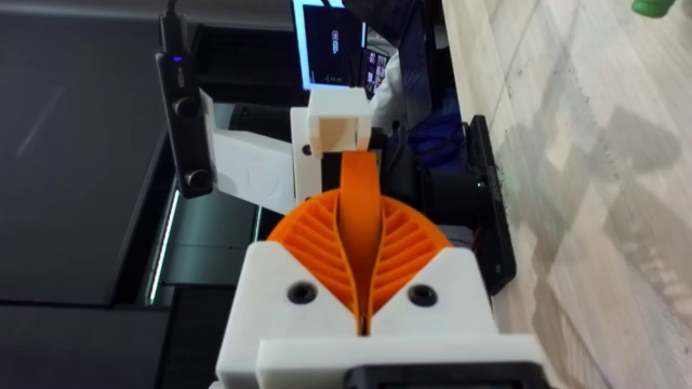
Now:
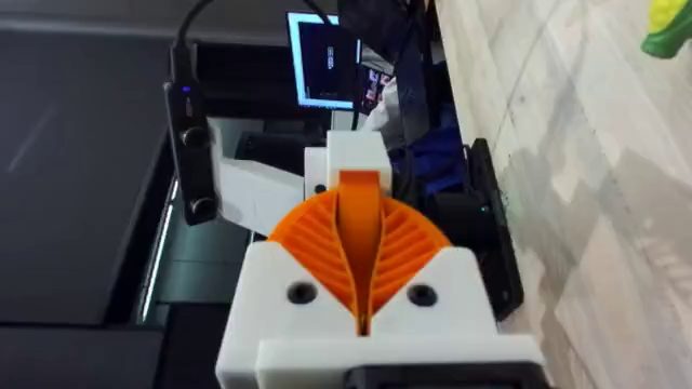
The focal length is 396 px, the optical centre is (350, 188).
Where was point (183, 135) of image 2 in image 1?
[175, 105]
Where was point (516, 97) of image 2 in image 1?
[513, 71]
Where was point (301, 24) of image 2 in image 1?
[305, 7]
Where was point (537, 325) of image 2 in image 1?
[530, 296]
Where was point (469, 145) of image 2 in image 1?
[468, 122]
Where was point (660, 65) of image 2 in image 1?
[651, 26]
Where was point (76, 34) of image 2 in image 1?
[80, 18]
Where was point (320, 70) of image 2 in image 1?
[325, 54]
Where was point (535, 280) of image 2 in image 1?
[528, 252]
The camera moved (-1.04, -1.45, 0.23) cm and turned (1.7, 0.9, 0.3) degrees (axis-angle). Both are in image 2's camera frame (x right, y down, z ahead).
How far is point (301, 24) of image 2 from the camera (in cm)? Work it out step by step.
Same point in image 1: (305, 7)
Lens distortion: small
With the camera's turn undone = (305, 7) rotated by (-1.7, -0.9, -0.3) degrees = (298, 21)
Disparity in x = 298 - 301 = -3 px, too small to triangulate
Depth by eye ≈ 169.0 cm
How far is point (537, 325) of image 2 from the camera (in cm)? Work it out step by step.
Same point in image 1: (530, 296)
Lens distortion: small
With the camera's turn undone = (530, 296) rotated by (-1.7, -0.9, -0.3) degrees = (525, 307)
Disparity in y = 307 - 325 = -18 px
Pixels from centre = 307 - 188 = 119 px
Depth = (focal length · move down - pixels from centre · move ahead) / disparity = (396 · (-1.45) - 119 · 0.23) / (-18) = (-574.2 - 27.37) / (-18) = -601.57 / (-18) = 33.4 cm
